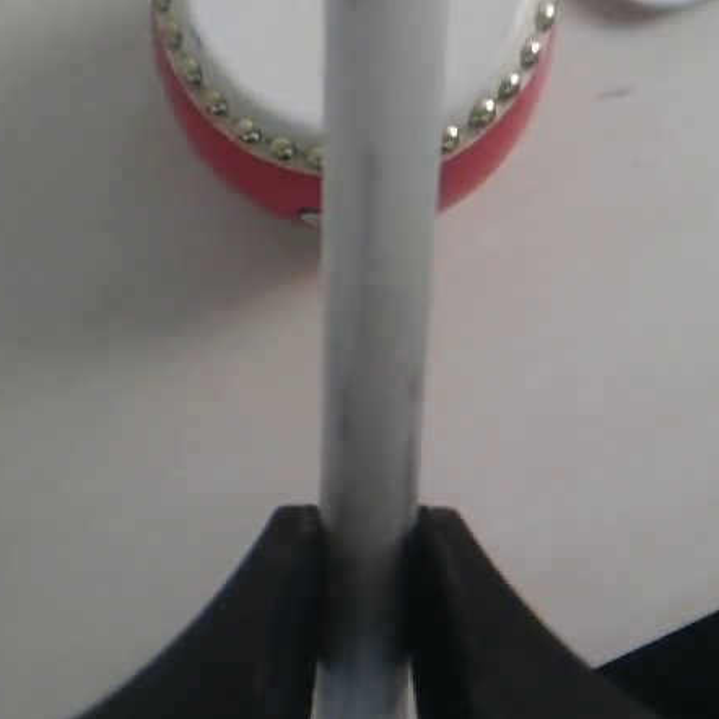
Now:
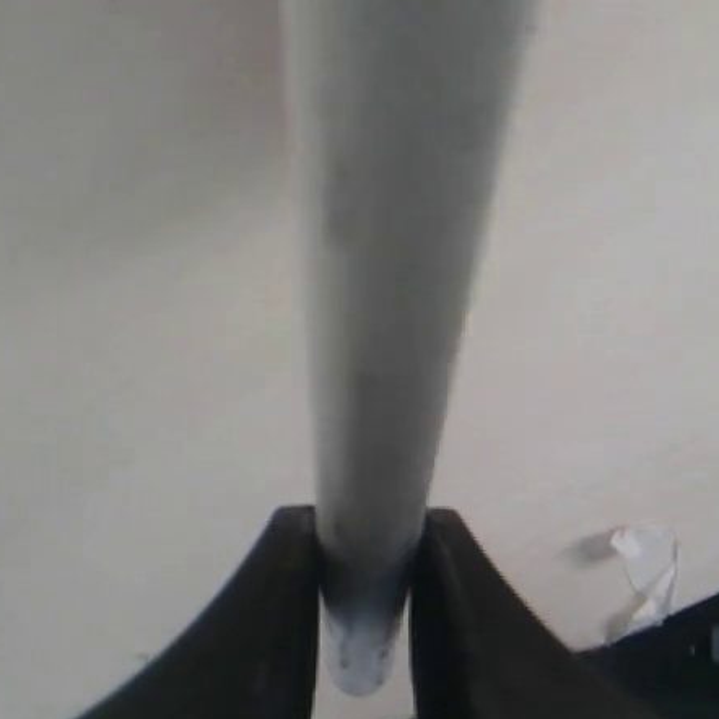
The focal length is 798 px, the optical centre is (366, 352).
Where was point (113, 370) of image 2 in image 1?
[40, 463]
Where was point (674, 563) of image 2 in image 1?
hidden
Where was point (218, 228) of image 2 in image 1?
[150, 358]
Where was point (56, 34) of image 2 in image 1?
[58, 209]
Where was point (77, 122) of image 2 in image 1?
[58, 270]
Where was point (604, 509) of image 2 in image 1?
hidden
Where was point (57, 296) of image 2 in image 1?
[9, 398]
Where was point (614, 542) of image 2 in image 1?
hidden
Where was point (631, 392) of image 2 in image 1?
hidden
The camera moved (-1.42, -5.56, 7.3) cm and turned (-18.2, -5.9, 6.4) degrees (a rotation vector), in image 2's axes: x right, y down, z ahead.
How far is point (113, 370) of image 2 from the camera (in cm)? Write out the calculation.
In image 1: (40, 463)
Lens distortion: small
Without the rotation = (40, 463) rotated by (18.2, 5.9, -6.4) degrees = (132, 238)
Shift in y = 238 − 370 = -132 px
Pixels from centre = 238 − 352 = -114 px
Depth = (focal length × move down − pixels from centre × move ahead) ÷ shift = (798 × (-5.56) − (-114) × 7.3) ÷ (-132) = (-4436.88 − (-832.2)) ÷ (-132) = -3604.68 ÷ (-132) = 27.3 cm
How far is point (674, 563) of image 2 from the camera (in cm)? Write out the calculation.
In image 1: hidden, so can't triangulate
Depth by eye ≈ 27.4 cm
